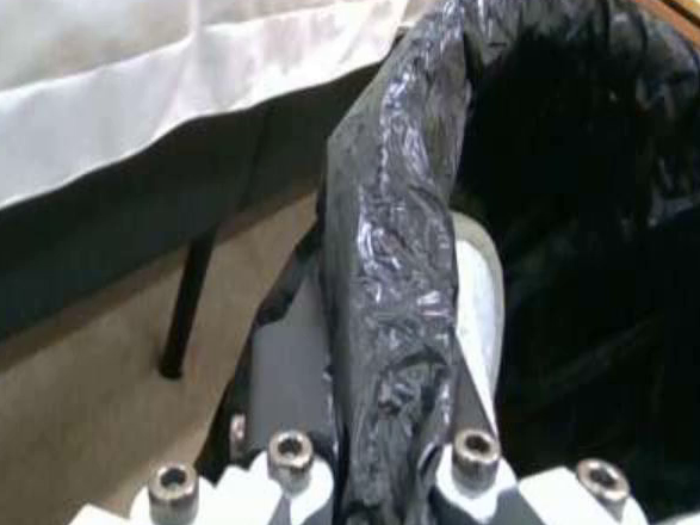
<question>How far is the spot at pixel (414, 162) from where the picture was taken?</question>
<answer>About 0.124 m</answer>
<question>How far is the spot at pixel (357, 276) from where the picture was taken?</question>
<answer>About 0.109 m</answer>
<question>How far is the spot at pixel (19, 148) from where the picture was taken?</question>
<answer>About 0.201 m</answer>
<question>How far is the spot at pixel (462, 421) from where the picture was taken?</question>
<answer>About 0.099 m</answer>
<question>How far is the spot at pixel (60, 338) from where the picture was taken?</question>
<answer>About 0.598 m</answer>
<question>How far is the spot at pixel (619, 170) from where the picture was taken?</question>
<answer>About 0.210 m</answer>
